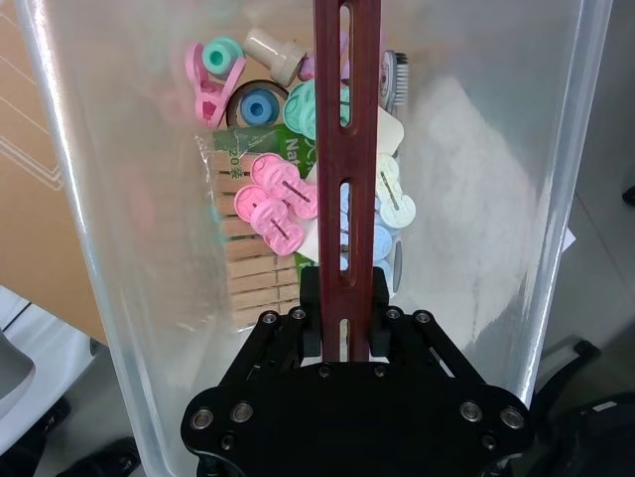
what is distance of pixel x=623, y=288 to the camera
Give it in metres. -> Depth: 1.316 metres.
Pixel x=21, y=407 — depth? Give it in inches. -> Close to 29.8 inches.
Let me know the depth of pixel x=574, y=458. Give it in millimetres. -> Close to 827 millimetres.
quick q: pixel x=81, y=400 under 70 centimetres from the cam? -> No.
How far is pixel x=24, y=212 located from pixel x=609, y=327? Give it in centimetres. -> Somewhere around 168.4 centimetres.
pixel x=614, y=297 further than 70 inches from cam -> No.
